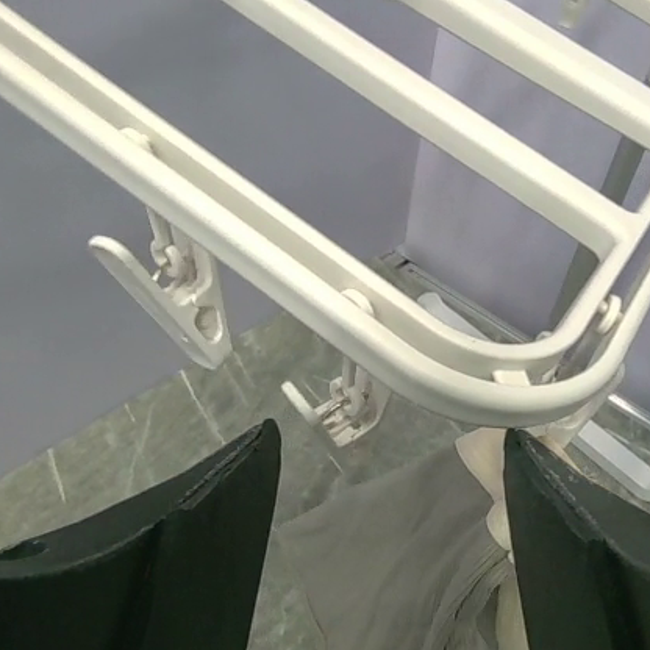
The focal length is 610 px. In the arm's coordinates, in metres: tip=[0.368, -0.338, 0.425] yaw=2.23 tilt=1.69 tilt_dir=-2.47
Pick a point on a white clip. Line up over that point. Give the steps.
White clip: at (186, 303)
Going straight down, the gripper lands at: (390, 439)
Error right in the picture ≈ -0.064 m
Error up in the picture ≈ 0.052 m
Picture right, in the arm's axes = (cos(yaw), sin(yaw)) = (cos(2.23), sin(2.23)) = (-0.612, 0.790)
Picture up, in the arm's axes = (-sin(yaw), cos(yaw)) = (-0.790, -0.612)
Move = error right * picture right + error up * picture up = -0.064 * (-0.612, 0.790) + 0.052 * (-0.790, -0.612) = (-0.002, -0.082) m
Goal = tip + move = (0.368, -0.338) + (-0.002, -0.082) = (0.366, -0.420) m
Length of the move = sqrt((-0.002)^2 + (-0.082)^2) = 0.082 m
Already lined up (within 0.02 m)? 0.082 >= 0.02, so no
